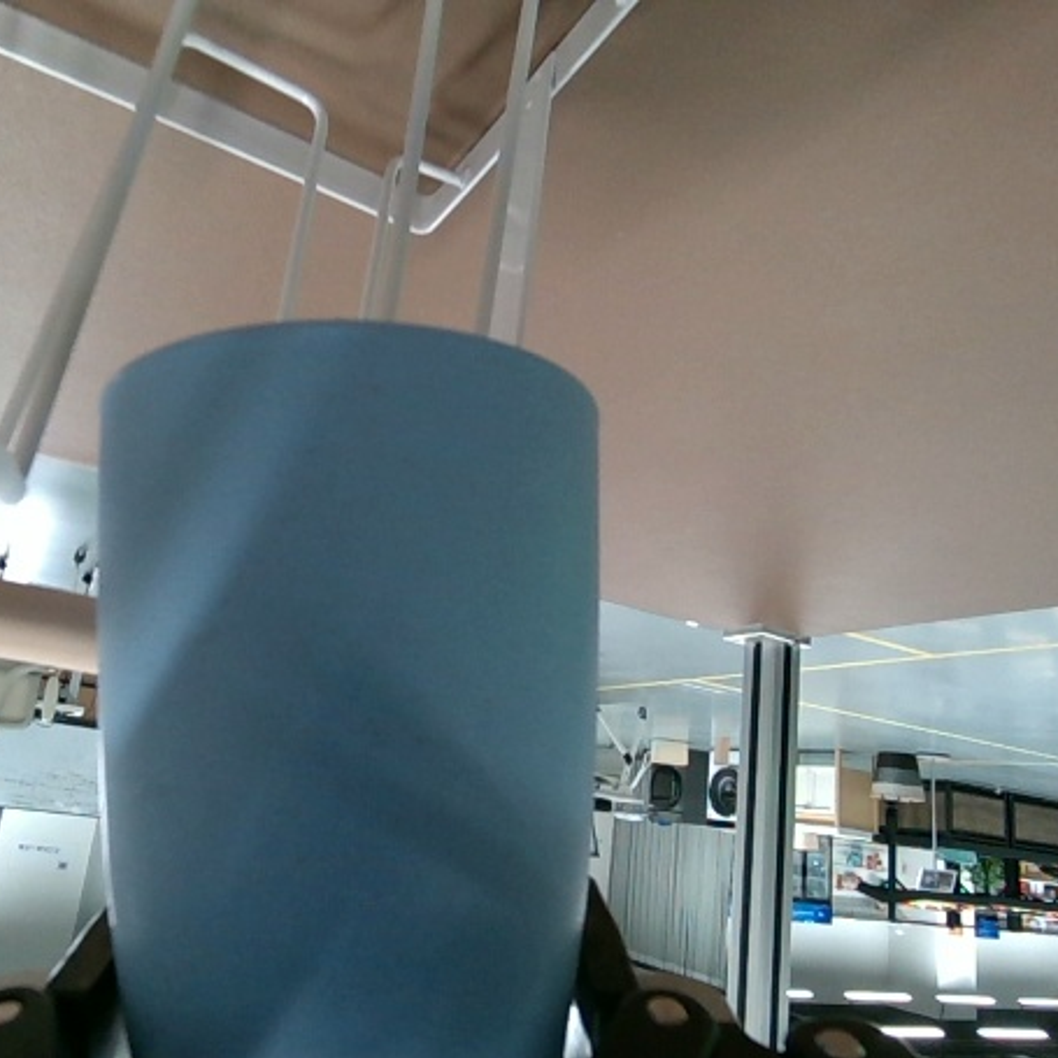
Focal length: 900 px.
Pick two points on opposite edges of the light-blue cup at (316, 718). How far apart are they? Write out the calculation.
True span ~ 6.2 cm
Edges: (101, 718), (594, 718)
Apparent span = 594 - 101 = 493 px
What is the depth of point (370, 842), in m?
0.10
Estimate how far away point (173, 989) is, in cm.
10.6
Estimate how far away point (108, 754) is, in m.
0.11
